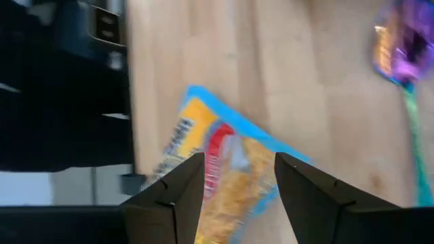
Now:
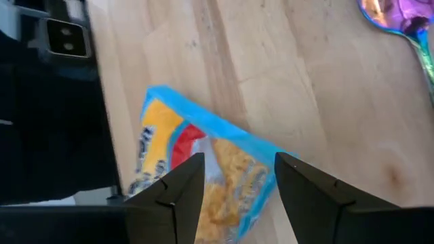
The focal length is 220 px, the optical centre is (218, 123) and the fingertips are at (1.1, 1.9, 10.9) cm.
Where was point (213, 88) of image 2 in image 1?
[244, 96]
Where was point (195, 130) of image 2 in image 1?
[227, 127]
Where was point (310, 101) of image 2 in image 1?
[323, 118]
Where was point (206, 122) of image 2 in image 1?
[236, 122]
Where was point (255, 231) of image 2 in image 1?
[271, 212]
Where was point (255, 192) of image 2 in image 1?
[274, 182]
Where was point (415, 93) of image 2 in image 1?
[400, 129]
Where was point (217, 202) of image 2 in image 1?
[241, 186]
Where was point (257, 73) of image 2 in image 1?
[284, 90]
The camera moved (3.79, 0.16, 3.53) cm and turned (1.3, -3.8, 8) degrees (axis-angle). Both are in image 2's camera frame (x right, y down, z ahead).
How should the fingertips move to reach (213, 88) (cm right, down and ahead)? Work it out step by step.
Match in image 1: (244, 96)
Lens distortion: small
Corrected for the turn = (244, 96) rotated by (-1.3, 3.8, -8) degrees = (255, 96)
Shift in x = 255 − 213 = 42 px
Pixels from centre = 255 − 218 = 37 px
Depth = (focal length × move right − pixels from centre × move ahead) / shift = (220 × 3.79 − 37 × 3.53) / 42 = (833.8 − 130.61) / 42 = 703.19 / 42 = 16.7 cm
Right of the camera = (x − centre x) × depth / focal length = (213 − 218) × 16.7 / 220 = -0.4 cm
Down from the camera = (y − centre y) × depth / focal length = (88 − 123) × 16.7 / 220 = -2.7 cm
From the fingertips = (right, down, depth) − fingertips = (-0.4, -2.7, 16.7) − (1.1, 1.9, 10.9) = (-1.5, -4.6, 5.8) cm
Between the fingers? no
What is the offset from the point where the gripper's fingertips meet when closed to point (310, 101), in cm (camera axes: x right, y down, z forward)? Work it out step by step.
Match in image 1: (323, 118)
Lens distortion: small
Corrected for the turn = (323, 118) rotated by (-1.3, 3.8, -8) degrees = (340, 107)
Shift in x = 340 − 310 = 30 px
Pixels from centre = 340 − 218 = 122 px
Depth = (focal length × move right − pixels from centre × move ahead) / shift = (220 × 3.79 − 122 × 3.53) / 30 = (833.8 − 430.66) / 30 = 403.14 / 30 = 13.4 cm
Right of the camera = (x − centre x) × depth / focal length = (310 − 218) × 13.4 / 220 = 5.6 cm
Down from the camera = (y − centre y) × depth / focal length = (101 − 123) × 13.4 / 220 = -1.3 cm
From the fingertips = (right, down, depth) − fingertips = (5.6, -1.3, 13.4) − (1.1, 1.9, 10.9) = (4.5, -3.2, 2.5) cm
Between the fingers? no
